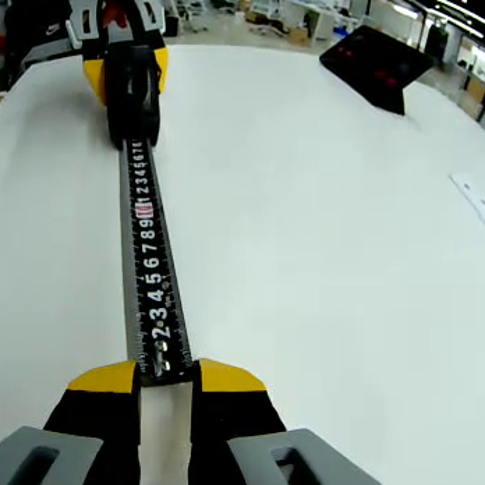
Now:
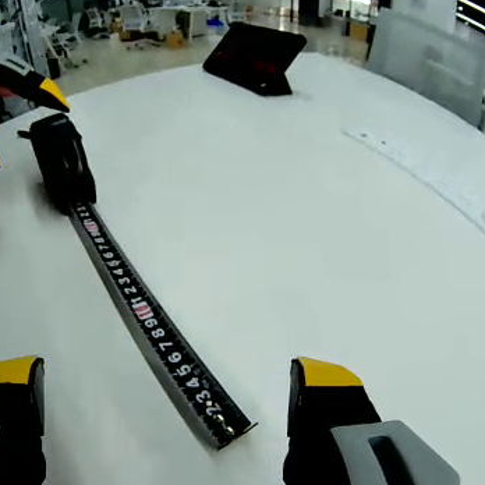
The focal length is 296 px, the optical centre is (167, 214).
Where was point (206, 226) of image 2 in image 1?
[270, 215]
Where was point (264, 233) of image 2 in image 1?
[333, 248]
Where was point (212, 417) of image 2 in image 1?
moved
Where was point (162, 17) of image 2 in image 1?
[291, 10]
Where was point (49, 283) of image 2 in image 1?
[67, 214]
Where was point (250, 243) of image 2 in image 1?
[313, 253]
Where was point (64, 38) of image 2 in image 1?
[189, 1]
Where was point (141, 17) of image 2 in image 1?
[270, 4]
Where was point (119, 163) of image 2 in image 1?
[198, 117]
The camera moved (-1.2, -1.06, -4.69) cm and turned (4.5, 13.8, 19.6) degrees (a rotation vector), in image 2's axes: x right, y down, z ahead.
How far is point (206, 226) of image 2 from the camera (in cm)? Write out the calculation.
Match in image 1: (270, 215)
Lens distortion: too large to triangulate
Depth ≈ 25.8 cm
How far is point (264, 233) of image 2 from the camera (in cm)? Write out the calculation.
Match in image 1: (333, 248)
Lens distortion: too large to triangulate
Depth ≈ 24.6 cm
